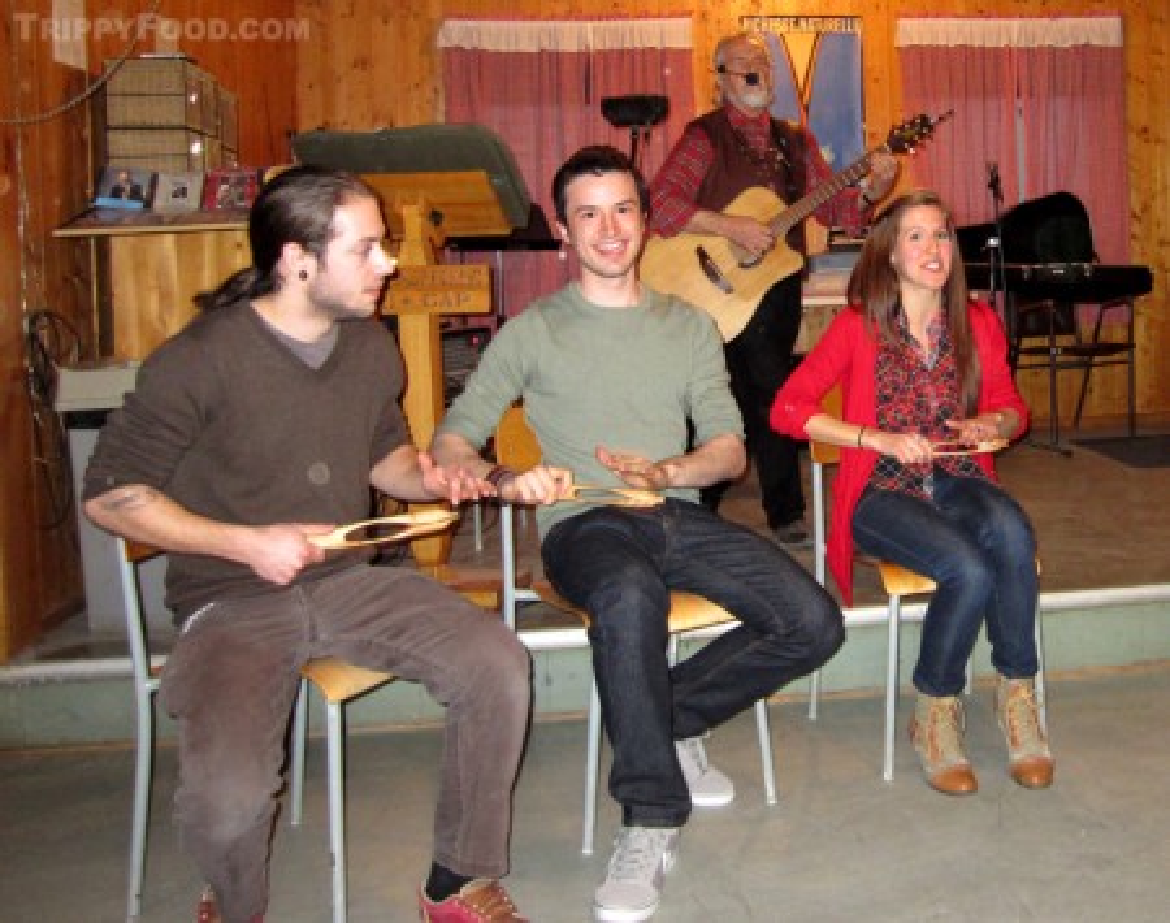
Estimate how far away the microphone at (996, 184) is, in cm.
693.2
